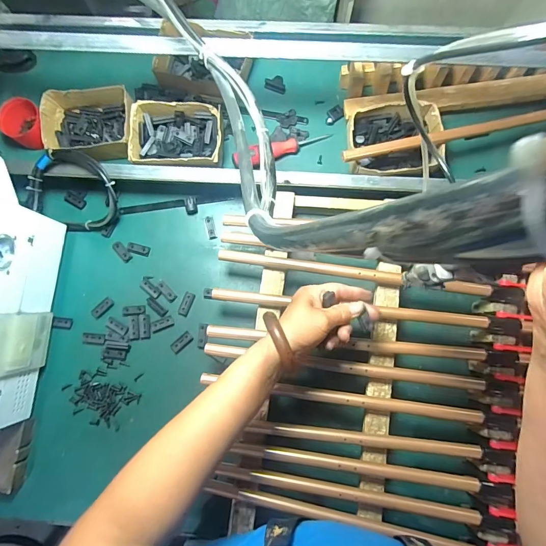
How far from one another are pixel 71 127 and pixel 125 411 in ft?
1.532

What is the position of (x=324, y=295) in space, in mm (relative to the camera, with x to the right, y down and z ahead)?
(60, 26, 418)

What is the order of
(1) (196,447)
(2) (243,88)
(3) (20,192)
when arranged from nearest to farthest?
(1) (196,447) → (2) (243,88) → (3) (20,192)

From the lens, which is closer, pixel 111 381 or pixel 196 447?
pixel 196 447

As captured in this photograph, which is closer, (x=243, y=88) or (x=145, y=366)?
(x=243, y=88)

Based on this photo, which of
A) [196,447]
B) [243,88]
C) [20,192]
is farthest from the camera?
[20,192]

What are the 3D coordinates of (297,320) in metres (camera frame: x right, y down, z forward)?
(0.027, 0.052, 0.394)

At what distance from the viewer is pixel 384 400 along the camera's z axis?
18.76 inches

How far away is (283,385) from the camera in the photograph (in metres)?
0.486

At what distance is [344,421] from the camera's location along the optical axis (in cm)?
55.1

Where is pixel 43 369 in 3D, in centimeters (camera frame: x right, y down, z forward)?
(-36.1, 15.2, 56.5)

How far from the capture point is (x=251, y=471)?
1.592 ft

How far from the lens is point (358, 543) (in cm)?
40.2

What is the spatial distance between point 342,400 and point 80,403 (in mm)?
400

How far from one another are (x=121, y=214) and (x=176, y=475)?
1.343ft

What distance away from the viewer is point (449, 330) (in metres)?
0.543

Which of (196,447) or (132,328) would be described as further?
(132,328)

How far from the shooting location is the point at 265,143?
38.3cm

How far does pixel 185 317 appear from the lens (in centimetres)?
56.3

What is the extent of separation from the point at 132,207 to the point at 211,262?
159 mm

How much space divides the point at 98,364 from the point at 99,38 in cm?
46.0

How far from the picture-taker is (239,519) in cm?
47.7

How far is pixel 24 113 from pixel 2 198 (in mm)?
247
